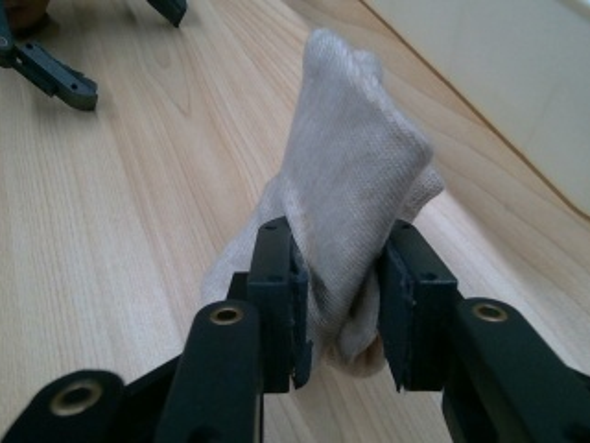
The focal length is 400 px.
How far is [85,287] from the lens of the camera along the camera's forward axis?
0.179 m

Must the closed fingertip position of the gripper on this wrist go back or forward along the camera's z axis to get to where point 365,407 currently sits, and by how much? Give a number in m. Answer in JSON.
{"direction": "forward", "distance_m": 0.030}

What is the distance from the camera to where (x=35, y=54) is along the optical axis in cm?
21.2

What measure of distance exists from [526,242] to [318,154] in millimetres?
123

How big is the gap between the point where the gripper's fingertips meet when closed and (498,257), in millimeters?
92

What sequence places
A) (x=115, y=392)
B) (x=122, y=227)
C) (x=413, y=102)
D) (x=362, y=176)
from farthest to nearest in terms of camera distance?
1. (x=413, y=102)
2. (x=122, y=227)
3. (x=362, y=176)
4. (x=115, y=392)

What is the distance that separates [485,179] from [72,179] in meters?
0.208

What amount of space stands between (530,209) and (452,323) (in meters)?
0.132

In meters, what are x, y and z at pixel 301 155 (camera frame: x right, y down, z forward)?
(0.002, -0.016, 0.096)

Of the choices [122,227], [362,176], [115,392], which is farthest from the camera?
[122,227]

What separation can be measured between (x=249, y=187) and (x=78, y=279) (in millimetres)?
88

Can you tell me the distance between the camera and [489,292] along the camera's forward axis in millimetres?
158

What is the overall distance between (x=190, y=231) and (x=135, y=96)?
10.6 cm

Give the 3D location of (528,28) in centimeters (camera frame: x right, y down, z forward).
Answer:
(8.9, -7.3, 15.0)

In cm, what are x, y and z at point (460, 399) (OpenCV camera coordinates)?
(2.9, 3.1, 6.9)

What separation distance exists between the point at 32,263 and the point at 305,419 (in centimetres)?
14.4

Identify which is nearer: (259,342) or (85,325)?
(259,342)

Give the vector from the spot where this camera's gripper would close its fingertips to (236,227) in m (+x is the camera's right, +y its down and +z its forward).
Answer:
(-0.037, -0.003, 0.074)

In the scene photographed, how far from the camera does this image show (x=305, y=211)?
3.76 inches

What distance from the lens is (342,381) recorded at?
0.148 m

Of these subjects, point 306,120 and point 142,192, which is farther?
point 142,192

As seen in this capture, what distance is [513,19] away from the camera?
15.5 centimetres

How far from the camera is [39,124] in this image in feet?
0.778

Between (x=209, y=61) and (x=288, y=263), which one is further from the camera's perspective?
(x=209, y=61)

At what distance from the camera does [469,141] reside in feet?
0.647

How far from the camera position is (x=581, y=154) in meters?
0.154

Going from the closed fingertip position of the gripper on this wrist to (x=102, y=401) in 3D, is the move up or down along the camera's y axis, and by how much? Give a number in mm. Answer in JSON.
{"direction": "down", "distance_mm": 18}
